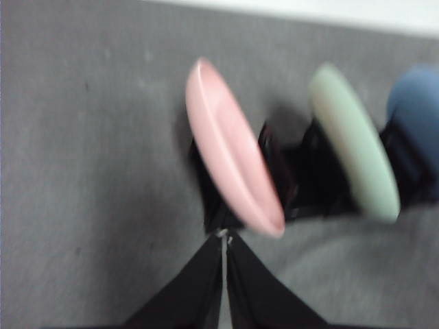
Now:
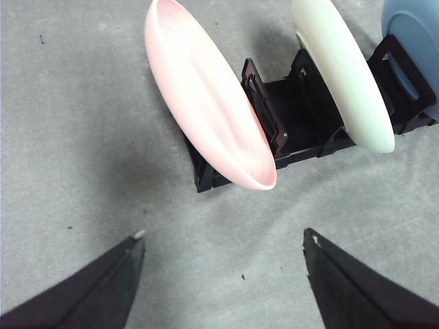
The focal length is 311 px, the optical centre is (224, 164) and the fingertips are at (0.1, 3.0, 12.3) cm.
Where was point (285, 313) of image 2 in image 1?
out of view
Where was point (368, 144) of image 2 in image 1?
[374, 209]
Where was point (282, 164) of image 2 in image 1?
[290, 216]
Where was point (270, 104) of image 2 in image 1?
[283, 162]
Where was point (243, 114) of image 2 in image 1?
[259, 168]
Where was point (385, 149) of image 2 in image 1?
[390, 215]
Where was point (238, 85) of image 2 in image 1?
[257, 143]
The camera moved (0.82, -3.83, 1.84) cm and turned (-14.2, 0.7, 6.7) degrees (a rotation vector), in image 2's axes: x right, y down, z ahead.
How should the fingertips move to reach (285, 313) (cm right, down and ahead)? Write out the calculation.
In image 1: out of view, so can't triangulate
Estimated depth ≈ 31.5 cm
Right of the camera = (x − centre x) × depth ÷ focal length = (285 − 224) × 31.5 ÷ 311 = 6.2 cm
Down from the camera = (y − centre y) × depth ÷ focal length = (313 − 164) × 31.5 ÷ 311 = 15.1 cm
From the fingertips = (right, down, depth) − fingertips = (6.2, 15.1, 31.5) − (0.1, 3.0, 12.3) = (6.1, 12.1, 19.2) cm
Between the fingers? no
